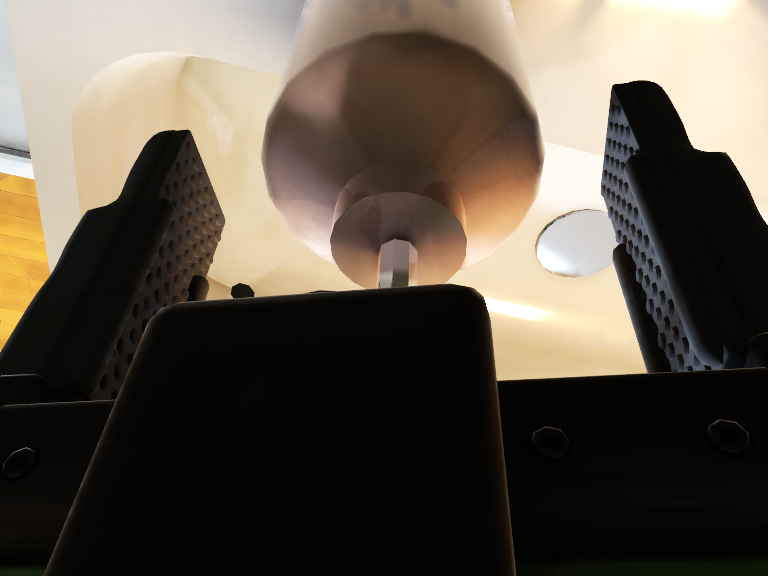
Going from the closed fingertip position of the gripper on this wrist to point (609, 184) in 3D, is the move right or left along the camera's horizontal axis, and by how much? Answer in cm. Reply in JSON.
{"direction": "right", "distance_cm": 4.7}

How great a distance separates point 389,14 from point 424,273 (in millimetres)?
55

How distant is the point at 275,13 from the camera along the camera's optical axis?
22.8cm

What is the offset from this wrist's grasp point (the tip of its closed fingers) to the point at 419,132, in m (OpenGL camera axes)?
(0.003, 0.000, 0.027)

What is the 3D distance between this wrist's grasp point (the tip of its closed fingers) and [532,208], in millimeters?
278

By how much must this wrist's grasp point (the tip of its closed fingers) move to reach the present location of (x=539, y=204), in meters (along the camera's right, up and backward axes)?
(0.096, 0.022, -0.259)

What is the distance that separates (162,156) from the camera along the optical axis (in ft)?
0.47

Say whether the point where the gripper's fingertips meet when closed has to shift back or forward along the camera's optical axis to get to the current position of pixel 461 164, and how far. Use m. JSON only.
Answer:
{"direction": "back", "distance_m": 0.023}

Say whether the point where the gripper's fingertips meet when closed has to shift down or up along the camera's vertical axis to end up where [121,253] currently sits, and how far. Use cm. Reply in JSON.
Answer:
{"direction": "down", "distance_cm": 2.5}

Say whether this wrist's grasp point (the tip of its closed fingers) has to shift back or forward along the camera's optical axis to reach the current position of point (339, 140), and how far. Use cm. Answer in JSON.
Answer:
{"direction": "back", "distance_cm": 2.3}

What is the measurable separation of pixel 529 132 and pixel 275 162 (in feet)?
0.18

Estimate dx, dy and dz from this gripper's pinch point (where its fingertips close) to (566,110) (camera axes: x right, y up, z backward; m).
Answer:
(0.066, 0.037, -0.094)

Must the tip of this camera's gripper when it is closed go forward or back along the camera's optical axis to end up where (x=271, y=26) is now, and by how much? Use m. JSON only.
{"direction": "forward", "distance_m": 0.076}

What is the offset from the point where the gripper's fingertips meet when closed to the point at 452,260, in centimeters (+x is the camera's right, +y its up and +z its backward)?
(1.0, -2.5, 2.1)

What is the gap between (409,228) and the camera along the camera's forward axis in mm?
129

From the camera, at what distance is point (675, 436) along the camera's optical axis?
0.07 meters

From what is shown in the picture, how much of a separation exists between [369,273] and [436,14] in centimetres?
5.7

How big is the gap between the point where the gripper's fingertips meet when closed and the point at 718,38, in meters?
0.15

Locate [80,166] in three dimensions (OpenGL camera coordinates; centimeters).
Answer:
(-13.1, 5.3, -28.0)

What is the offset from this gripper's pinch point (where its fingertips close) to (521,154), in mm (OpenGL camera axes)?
(26, -3, 17)
